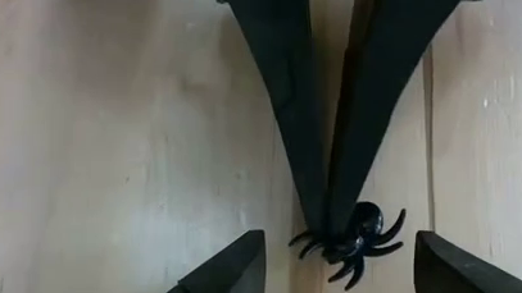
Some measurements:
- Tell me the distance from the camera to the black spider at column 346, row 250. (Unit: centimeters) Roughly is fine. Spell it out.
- twelve centimetres
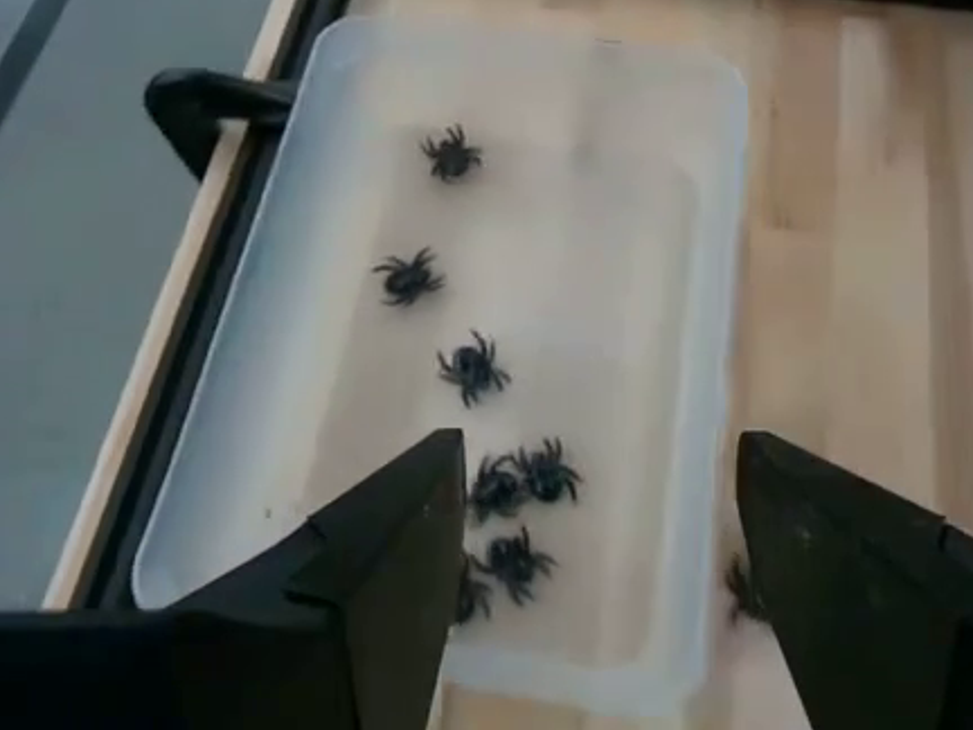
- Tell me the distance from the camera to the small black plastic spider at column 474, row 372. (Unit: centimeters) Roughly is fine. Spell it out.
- thirty-two centimetres
